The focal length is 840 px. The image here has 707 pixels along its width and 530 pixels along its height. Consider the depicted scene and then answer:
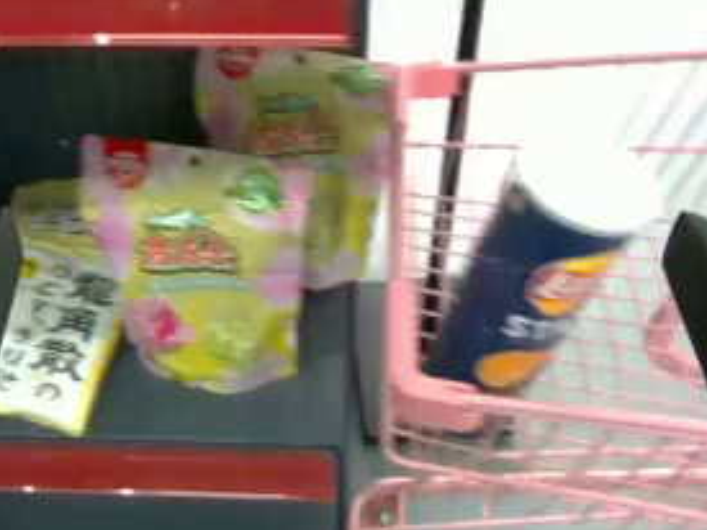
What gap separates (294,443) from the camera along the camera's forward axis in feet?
2.152

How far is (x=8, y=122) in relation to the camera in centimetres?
77.2

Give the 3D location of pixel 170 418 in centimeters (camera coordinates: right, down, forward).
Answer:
(-14.7, 12.2, 66.8)

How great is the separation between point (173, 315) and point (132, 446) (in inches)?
4.36

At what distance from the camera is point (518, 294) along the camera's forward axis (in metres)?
0.451

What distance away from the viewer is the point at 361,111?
0.681 metres

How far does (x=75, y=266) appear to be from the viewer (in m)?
0.732

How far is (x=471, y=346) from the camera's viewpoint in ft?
1.618

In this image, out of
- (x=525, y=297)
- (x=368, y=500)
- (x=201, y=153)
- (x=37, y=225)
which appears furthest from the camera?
(x=368, y=500)

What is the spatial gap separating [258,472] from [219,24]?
0.410 metres

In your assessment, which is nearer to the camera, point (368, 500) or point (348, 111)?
point (348, 111)

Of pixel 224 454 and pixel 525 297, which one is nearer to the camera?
pixel 525 297

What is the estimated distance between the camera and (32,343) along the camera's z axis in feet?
2.223

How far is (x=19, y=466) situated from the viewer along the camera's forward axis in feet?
2.157

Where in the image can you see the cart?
(690, 60)

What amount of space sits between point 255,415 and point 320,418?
5.1 cm

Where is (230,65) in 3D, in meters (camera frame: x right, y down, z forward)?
(-0.103, -0.164, 0.690)

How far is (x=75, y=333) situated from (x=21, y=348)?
45 millimetres
